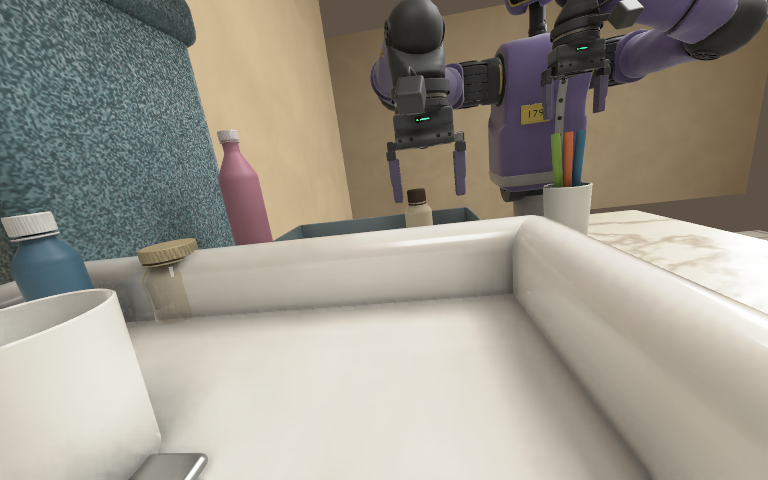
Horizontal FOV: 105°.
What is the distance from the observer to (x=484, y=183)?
4.23 m

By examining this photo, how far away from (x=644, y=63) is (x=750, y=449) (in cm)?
72.7

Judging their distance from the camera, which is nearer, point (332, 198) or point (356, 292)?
point (356, 292)

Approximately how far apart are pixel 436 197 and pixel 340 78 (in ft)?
6.95

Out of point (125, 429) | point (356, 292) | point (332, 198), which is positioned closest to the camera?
point (125, 429)

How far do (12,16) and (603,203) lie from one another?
519.7 cm

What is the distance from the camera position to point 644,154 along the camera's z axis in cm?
394.4

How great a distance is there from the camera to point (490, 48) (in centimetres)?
378.8

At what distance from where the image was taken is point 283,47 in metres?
1.57

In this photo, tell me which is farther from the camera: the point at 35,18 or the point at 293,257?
the point at 35,18

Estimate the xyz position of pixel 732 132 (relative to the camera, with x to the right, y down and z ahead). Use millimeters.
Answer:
(4468, -1378, 3783)

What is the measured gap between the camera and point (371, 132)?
4195mm

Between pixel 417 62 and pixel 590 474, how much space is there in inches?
13.92

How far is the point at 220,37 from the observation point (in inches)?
40.66

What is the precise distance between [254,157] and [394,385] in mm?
1202

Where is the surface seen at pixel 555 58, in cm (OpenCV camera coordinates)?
(26.9, -28.5, 46.3)

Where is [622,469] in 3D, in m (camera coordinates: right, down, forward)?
(0.094, 0.091, 0.117)

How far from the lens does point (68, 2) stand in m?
0.40

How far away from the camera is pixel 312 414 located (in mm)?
163

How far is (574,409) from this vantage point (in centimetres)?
14.5

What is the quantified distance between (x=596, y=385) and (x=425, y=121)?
0.29m

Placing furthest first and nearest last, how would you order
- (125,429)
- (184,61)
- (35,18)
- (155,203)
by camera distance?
(184,61)
(155,203)
(35,18)
(125,429)

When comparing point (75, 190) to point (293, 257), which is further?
point (75, 190)
